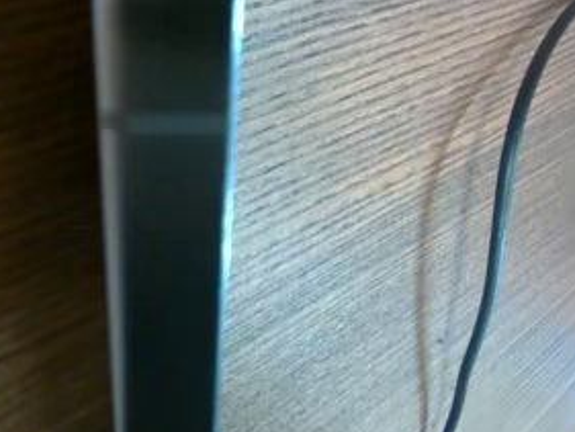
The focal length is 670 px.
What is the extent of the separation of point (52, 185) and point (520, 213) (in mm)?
204

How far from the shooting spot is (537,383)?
0.398 meters

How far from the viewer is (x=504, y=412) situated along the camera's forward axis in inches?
14.49

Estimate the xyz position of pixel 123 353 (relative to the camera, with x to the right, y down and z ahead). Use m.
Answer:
(-0.013, 0.011, 0.052)

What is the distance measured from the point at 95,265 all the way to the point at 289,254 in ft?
0.184

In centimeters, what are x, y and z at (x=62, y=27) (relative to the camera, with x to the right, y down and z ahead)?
(-3.1, -2.6, 8.8)

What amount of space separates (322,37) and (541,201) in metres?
0.169

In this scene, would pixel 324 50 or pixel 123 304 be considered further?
pixel 324 50

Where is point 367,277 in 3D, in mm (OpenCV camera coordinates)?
(21, 17, 188)

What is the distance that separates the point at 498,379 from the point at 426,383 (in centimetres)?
9.1

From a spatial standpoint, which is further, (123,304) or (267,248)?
(267,248)

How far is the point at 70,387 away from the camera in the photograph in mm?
114

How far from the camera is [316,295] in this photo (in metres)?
0.170

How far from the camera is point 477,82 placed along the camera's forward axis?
0.636ft

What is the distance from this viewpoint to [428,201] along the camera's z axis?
0.199m

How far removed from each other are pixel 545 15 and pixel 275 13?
12.0 cm

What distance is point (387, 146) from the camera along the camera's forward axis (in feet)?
0.554

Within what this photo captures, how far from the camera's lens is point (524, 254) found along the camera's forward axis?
0.286 m

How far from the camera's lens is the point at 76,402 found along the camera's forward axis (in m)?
0.117

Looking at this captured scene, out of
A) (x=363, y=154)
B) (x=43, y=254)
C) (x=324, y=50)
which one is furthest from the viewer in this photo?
(x=363, y=154)

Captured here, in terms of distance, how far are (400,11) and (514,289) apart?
0.176 meters

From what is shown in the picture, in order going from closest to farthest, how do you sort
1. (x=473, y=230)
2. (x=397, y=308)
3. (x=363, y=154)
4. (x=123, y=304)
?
1. (x=123, y=304)
2. (x=363, y=154)
3. (x=397, y=308)
4. (x=473, y=230)

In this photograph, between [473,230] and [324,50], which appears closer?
[324,50]
